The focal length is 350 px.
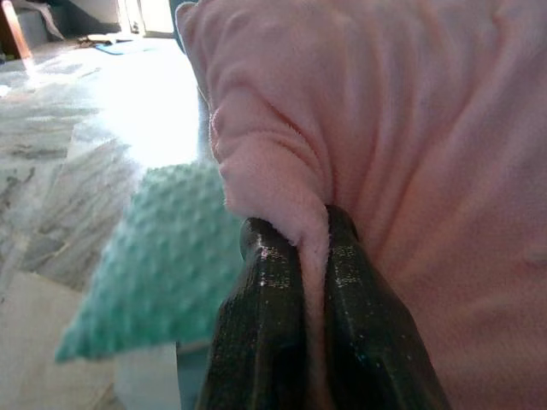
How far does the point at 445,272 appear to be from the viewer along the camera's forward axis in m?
0.09

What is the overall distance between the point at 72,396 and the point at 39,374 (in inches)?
2.98

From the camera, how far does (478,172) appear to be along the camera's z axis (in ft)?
0.31

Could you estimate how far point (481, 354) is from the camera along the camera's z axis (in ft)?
0.25

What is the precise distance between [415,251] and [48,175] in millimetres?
1172

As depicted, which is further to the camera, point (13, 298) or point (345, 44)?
point (13, 298)

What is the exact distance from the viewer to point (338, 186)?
98mm

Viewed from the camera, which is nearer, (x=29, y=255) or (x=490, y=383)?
(x=490, y=383)

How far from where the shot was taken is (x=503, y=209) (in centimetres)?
9.1

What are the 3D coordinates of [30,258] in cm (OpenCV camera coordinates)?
(-54.9, 11.3, 76.3)

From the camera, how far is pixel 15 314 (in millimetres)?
649

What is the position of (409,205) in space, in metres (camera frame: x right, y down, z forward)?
(0.036, 0.000, 0.097)

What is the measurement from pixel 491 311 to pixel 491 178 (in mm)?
36

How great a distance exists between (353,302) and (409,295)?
0.104ft

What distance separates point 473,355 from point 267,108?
78 millimetres

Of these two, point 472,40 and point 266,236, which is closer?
point 266,236

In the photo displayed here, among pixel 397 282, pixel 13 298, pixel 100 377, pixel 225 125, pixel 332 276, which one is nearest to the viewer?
pixel 332 276

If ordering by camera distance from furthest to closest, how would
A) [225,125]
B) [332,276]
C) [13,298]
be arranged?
[13,298] → [225,125] → [332,276]

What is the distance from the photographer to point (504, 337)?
0.252 feet

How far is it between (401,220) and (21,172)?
122.1 centimetres

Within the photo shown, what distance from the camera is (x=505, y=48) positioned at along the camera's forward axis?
105 mm

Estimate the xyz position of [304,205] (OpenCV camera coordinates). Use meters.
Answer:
(0.006, 0.000, 0.077)

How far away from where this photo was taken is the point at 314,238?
0.232 ft
